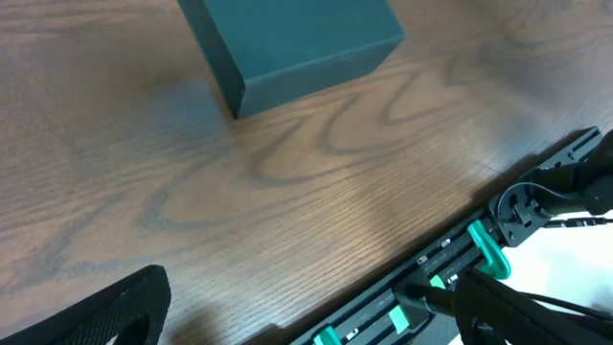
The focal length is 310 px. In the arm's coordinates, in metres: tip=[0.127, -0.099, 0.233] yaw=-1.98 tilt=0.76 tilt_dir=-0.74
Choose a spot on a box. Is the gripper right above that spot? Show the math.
Box: pixel (285, 47)
Going straight down, the gripper lands at: (236, 261)
Gap right in the picture ≈ 0.025 m
Gap up in the picture ≈ 0.195 m
Picture right, in the arm's axes = (cos(yaw), sin(yaw)) = (cos(-1.98), sin(-1.98)) = (-0.398, -0.917)
Picture up, in the arm's axes = (-sin(yaw), cos(yaw)) = (0.917, -0.398)
Move = gap right × picture right + gap up × picture up = 0.025 × (-0.398, -0.917) + 0.195 × (0.917, -0.398) = (0.169, -0.101) m
New position = tip + move = (0.127, -0.099) + (0.169, -0.101) = (0.296, -0.200) m
Distance to move = √(0.169² + (-0.101)²) = 0.197 m
Lined up (within 0.02 m)? 0.197 ≥ 0.02, so no
